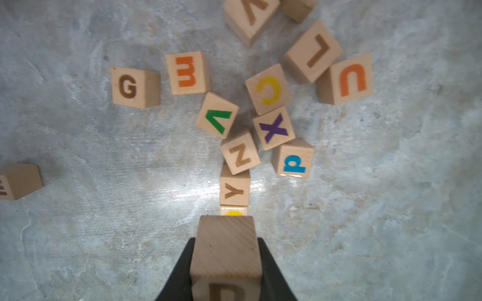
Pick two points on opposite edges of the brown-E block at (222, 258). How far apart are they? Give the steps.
Physical size ~ 3.0 cm
Opposite edges: (191, 258), (260, 258)
Size in pixels = 260 - 191 = 69 px
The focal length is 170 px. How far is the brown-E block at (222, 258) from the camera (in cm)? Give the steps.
Depth = focal length * physical size / size in pixels = 170 * 3.0 / 69 = 7.4 cm
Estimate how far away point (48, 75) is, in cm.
17.5
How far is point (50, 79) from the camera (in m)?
0.177
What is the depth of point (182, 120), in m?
0.180
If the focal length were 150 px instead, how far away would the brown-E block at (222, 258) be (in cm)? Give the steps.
Depth = focal length * physical size / size in pixels = 150 * 3.0 / 69 = 6.5 cm
